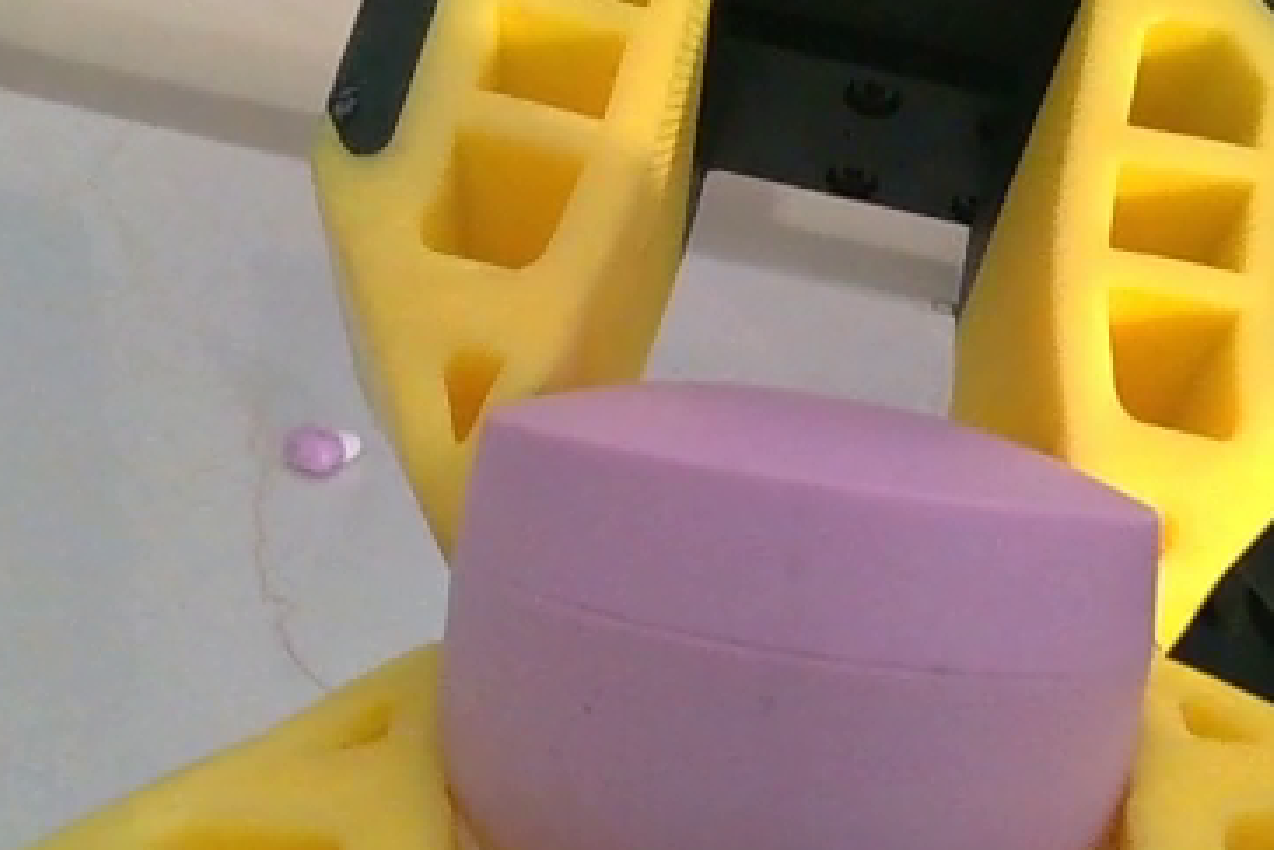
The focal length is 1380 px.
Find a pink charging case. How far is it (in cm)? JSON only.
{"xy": [792, 676], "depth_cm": 6.1}
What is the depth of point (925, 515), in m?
0.062
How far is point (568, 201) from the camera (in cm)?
10.9
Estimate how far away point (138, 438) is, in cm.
51.8
